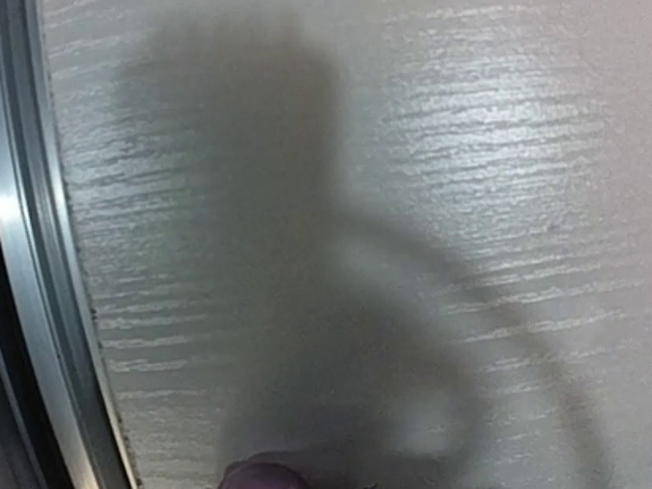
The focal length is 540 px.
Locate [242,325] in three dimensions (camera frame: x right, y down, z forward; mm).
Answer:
(-14, 14, 91)

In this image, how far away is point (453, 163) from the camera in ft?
0.276

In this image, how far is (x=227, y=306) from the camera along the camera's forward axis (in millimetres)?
91

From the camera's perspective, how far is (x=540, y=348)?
89 mm

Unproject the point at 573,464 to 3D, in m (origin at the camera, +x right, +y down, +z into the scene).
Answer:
(0.049, 0.043, 0.093)

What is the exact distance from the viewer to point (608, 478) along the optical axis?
0.305 ft

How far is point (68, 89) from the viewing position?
86mm

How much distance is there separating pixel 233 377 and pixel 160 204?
0.033m

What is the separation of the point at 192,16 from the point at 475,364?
76 millimetres

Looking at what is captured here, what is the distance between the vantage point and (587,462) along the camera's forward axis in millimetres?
92

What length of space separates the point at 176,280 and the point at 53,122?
37 mm

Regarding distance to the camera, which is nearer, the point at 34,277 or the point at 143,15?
the point at 143,15

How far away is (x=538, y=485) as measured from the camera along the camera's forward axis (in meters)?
0.094

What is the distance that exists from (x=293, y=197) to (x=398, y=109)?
0.022 m

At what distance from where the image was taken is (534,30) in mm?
79

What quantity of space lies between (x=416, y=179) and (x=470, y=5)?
0.030 metres

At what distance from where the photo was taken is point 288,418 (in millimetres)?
94

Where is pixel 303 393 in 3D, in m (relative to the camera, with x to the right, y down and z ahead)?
(-0.004, 0.026, 0.093)

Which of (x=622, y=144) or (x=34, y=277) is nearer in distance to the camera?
(x=622, y=144)

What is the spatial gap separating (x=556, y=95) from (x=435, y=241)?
0.103ft
